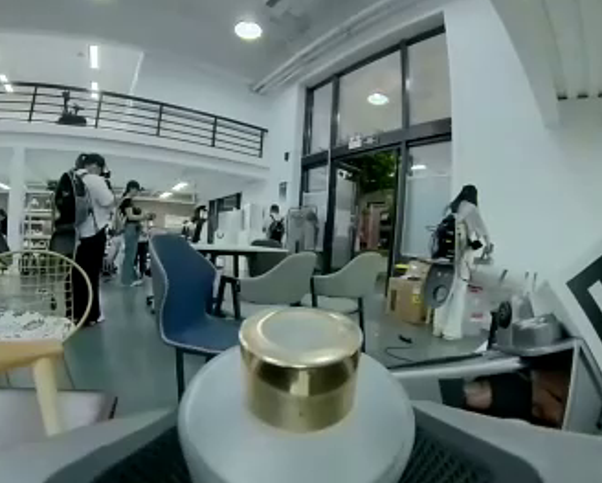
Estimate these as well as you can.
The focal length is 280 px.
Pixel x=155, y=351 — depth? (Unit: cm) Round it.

172 centimetres

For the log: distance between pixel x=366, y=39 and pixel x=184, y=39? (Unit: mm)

3608 millimetres

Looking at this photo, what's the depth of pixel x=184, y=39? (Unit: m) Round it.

4.94 metres

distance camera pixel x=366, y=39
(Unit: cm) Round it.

449 centimetres

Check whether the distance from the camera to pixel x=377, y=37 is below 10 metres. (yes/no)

yes

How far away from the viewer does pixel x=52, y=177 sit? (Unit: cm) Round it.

434 centimetres

